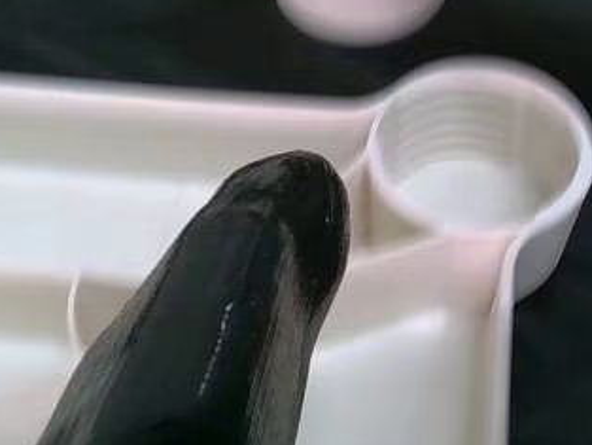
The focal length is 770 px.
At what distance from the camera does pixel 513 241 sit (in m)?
0.166

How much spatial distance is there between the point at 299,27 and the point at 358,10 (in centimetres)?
2.6

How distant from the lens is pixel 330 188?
94mm

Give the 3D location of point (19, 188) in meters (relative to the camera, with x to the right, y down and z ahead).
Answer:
(-0.072, -0.010, 0.219)

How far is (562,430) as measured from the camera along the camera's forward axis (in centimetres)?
17.3

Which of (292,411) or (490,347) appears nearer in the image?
(292,411)

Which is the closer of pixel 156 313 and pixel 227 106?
pixel 156 313

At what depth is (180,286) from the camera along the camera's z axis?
0.231ft

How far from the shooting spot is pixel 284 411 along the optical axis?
0.246 ft

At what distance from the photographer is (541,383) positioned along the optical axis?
0.588ft

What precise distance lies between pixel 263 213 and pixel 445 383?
0.332 ft

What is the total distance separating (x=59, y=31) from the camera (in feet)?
0.882

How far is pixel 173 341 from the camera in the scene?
0.215 ft

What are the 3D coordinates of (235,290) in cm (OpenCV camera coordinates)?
(-0.5, 0.6, 6.9)

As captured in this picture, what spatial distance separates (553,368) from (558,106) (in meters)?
0.065

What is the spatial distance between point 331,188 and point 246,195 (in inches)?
0.57

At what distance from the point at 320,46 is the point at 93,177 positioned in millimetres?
82

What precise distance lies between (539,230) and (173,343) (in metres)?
0.120

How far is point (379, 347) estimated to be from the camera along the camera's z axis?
0.174 m

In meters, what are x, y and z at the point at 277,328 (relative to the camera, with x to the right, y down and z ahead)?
(-0.001, 0.009, 0.071)
